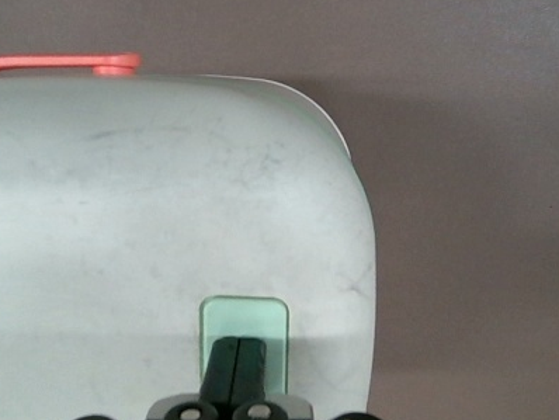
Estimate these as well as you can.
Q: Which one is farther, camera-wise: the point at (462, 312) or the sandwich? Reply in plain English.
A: I'd need a view that shows the sandwich, and this one doesn't.
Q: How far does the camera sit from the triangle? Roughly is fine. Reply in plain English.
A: I can't answer that: there isn't a triangle in the photo.
Q: Is it the point at (336, 159) or the point at (530, 231) that's farther from the camera? Reply in plain English.
A: Farther: the point at (530, 231)
Q: Distance between the point at (86, 99) and the point at (219, 398) please
Roughly is fine. Reply in plain English.
A: About 89 mm, straight-line.
